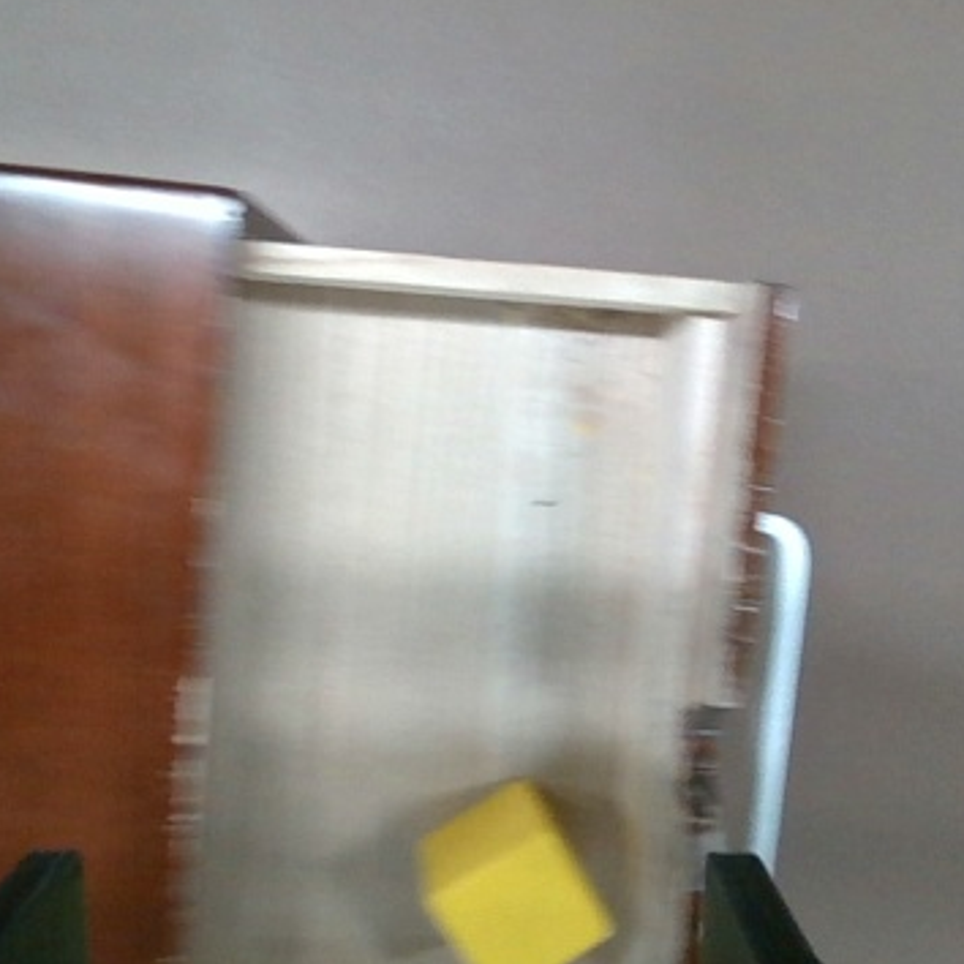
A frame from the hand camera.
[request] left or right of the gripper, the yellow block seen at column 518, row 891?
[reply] right
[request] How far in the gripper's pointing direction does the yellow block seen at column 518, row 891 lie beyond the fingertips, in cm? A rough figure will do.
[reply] 20
